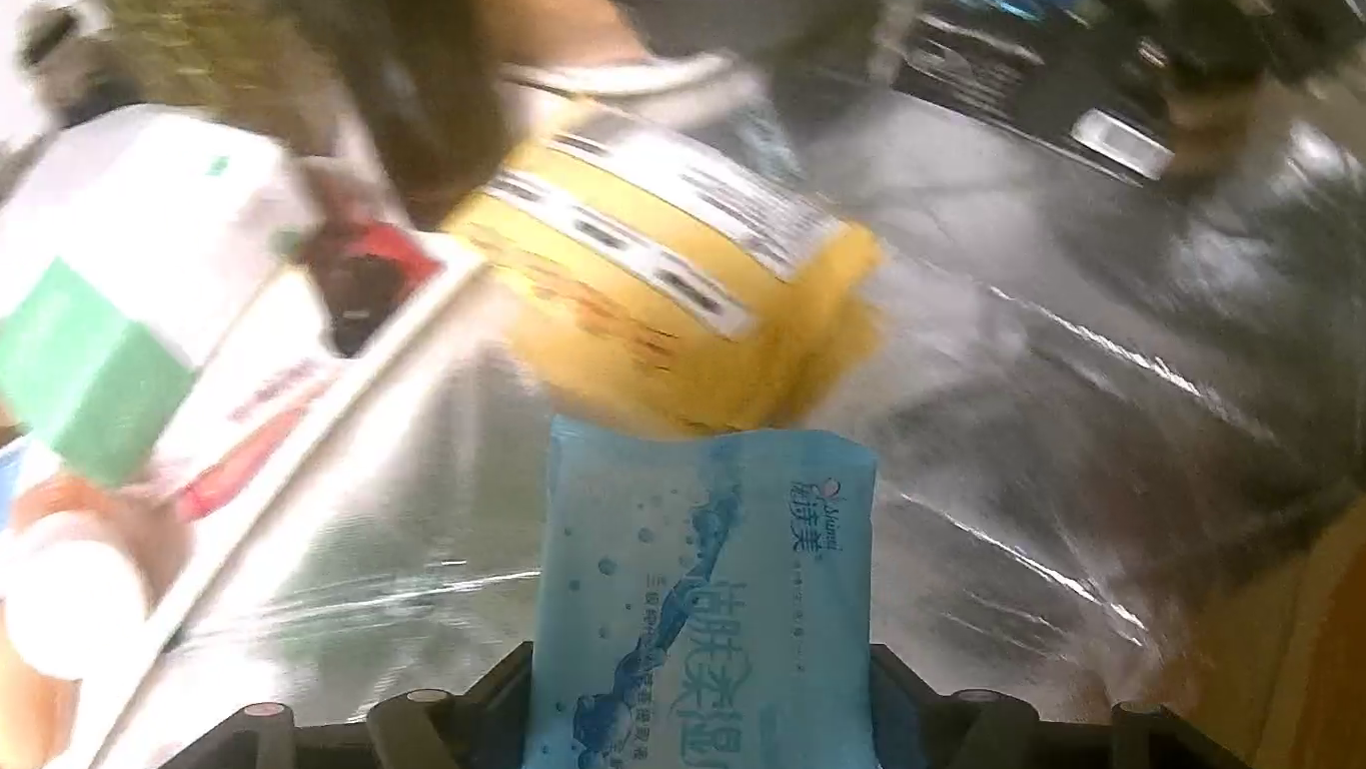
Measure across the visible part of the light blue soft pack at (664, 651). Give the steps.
Real span ~ 6.2 cm
Opposite edges: (535, 651), (868, 652)
Span in pixels = sqrt((868 - 535)**2 + (652 - 651)**2) = 333 px
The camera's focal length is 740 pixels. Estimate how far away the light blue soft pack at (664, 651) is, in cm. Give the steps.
Distance = focal length * real span / span in pixels = 740 * 6.2 / 333 = 13.8 cm
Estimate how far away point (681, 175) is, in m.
0.23
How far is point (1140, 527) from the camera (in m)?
0.21
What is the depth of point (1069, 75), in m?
0.13
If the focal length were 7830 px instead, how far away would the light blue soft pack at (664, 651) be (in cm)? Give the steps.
Distance = focal length * real span / span in pixels = 7830 * 6.2 / 333 = 145.8 cm
